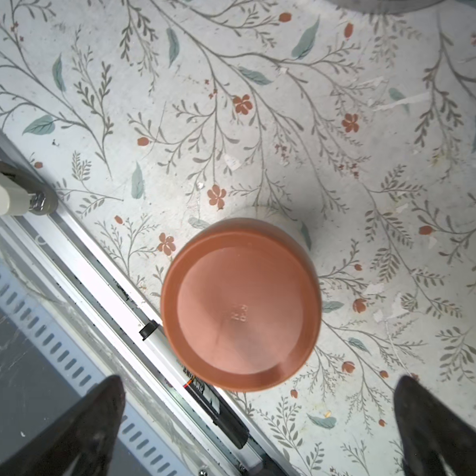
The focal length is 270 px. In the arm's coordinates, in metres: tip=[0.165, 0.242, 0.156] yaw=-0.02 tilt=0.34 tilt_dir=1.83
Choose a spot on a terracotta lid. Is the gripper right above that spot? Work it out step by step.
Terracotta lid: at (240, 294)
Where the gripper would land: (270, 341)
Gap right in the picture ≈ -0.014 m
Gap up in the picture ≈ 0.021 m
Picture right, in the arm's axes = (cos(yaw), sin(yaw)) = (cos(-0.02), sin(-0.02)) = (1.000, -0.020)
Picture up, in the arm's axes = (-sin(yaw), cos(yaw)) = (0.020, 1.000)
Move = gap right × picture right + gap up × picture up = -0.014 × (1.000, -0.020) + 0.021 × (0.020, 1.000) = (-0.014, 0.021) m
New position = tip + move = (0.165, 0.242) + (-0.014, 0.021) = (0.151, 0.263) m
Distance to move = √((-0.014)² + 0.021²) = 0.025 m
Lined up (within 0.02 m)? 0.025 ≥ 0.02, so no
